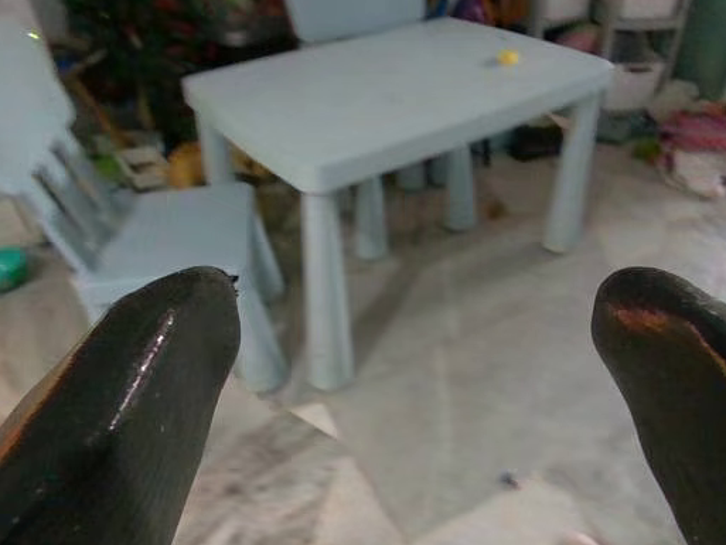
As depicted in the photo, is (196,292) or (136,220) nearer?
(196,292)

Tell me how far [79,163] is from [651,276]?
3.448 ft

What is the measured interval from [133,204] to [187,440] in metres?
1.082

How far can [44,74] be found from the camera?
0.948 meters

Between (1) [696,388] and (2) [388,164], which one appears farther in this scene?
(2) [388,164]

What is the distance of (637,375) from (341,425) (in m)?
0.963

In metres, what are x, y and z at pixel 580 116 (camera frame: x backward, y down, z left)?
(-1.158, -0.319, -0.446)

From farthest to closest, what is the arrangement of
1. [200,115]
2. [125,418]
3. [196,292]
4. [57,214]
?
[200,115] > [57,214] > [196,292] > [125,418]

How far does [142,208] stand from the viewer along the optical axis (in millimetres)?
1067

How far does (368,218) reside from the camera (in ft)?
4.379

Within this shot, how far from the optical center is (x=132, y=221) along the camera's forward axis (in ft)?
3.401

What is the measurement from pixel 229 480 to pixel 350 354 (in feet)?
0.950

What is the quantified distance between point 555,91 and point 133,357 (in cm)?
110.6

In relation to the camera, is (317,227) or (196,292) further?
(317,227)

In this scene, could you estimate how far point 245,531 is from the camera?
880 millimetres

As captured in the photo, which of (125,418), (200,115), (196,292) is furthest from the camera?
(200,115)

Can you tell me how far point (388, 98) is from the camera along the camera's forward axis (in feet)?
3.354

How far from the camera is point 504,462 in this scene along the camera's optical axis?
3.100 ft

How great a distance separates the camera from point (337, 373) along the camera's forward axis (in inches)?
41.29

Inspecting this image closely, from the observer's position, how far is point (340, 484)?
927 millimetres

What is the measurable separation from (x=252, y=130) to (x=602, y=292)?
888 mm

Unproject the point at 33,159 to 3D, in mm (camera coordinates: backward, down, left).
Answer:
(-846, -164, 475)

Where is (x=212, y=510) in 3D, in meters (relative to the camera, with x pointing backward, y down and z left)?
(-0.908, 0.369, 0.232)
